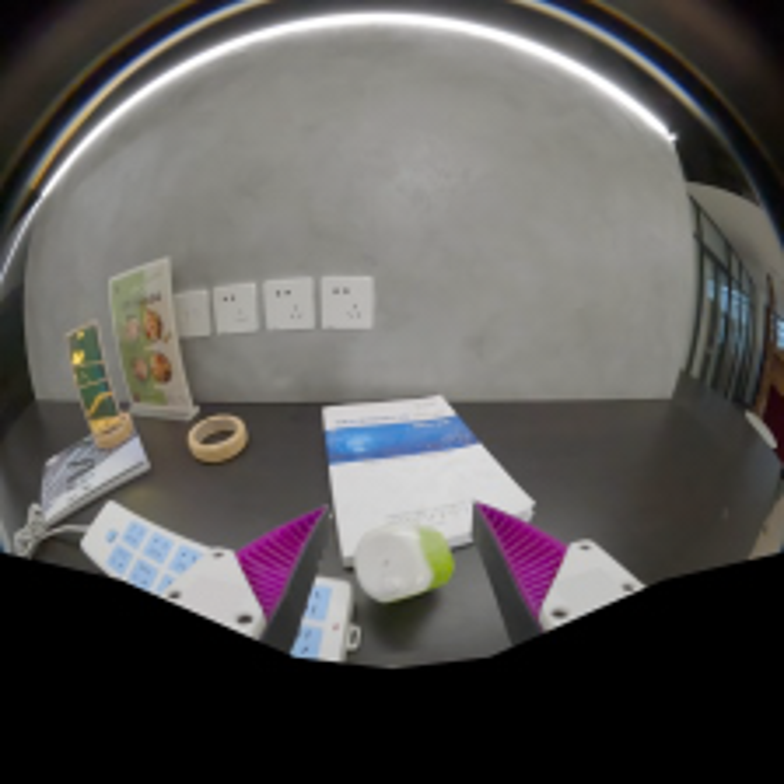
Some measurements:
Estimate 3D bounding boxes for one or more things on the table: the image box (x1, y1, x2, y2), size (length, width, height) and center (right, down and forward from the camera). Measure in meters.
- white and green bottle: [354, 522, 455, 602], [0.076, 0.042, 0.100], [0.011, 0.149, 0.204] m

